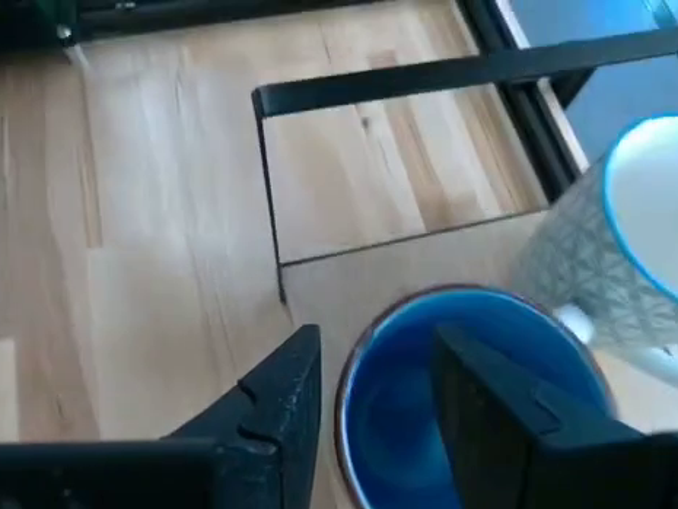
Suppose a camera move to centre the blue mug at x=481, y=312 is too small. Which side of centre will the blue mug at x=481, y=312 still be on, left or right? Right.
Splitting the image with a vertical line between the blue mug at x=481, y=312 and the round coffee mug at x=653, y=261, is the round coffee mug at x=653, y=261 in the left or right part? Right.
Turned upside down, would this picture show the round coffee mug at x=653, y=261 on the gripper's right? No.
